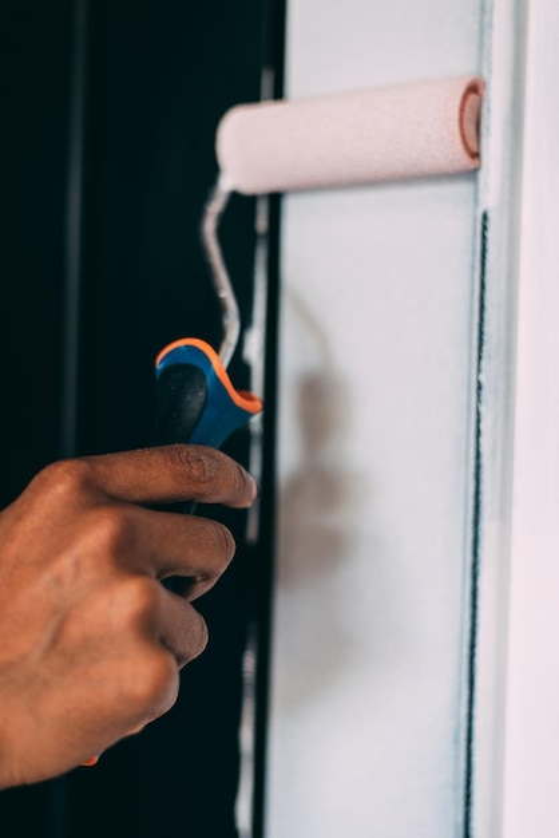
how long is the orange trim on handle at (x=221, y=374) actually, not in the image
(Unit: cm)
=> Measured along its longest side, the orange trim on handle at (x=221, y=374) is about 3.9 cm.
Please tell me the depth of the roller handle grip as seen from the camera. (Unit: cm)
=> From the look of it, the roller handle grip is 46.3 cm from the camera.
